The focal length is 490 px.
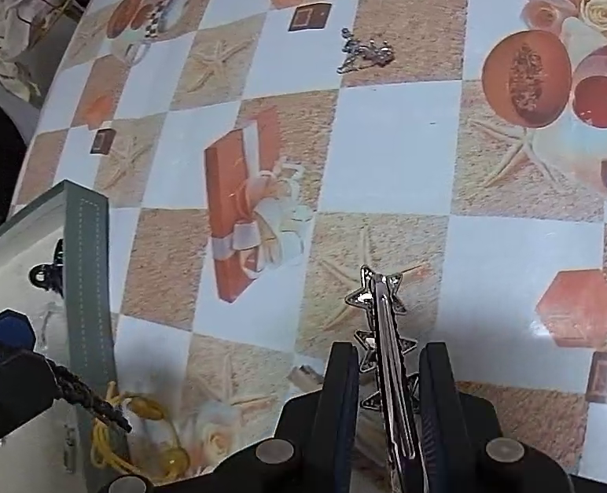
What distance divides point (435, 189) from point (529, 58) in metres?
0.076

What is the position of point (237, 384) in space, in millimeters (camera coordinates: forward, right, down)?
(228, -34, 67)

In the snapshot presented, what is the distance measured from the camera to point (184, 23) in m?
0.327

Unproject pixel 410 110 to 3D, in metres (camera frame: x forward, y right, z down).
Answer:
(0.215, 0.049, -0.063)

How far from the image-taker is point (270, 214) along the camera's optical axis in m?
0.240

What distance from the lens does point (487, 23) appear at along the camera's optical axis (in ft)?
0.673

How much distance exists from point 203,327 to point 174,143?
4.66 inches

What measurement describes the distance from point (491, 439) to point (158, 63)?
33.2 cm

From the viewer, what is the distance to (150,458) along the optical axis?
246 mm

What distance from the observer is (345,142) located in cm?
22.9

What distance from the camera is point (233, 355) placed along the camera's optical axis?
0.232 metres

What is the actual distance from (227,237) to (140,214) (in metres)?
0.077

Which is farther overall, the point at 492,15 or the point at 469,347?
the point at 492,15

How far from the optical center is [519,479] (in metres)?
0.068

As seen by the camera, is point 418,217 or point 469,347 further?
point 418,217

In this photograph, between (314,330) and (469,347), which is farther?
(314,330)

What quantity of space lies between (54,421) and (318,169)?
9.75 inches

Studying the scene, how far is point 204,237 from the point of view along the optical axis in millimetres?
260

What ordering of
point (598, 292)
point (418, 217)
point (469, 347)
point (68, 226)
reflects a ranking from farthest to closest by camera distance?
point (68, 226) → point (418, 217) → point (469, 347) → point (598, 292)

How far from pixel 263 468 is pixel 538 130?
0.172 metres

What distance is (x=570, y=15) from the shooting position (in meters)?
0.184

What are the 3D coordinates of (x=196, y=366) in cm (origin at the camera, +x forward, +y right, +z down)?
(24.3, -5.7, 6.2)

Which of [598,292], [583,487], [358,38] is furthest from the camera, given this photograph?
[358,38]
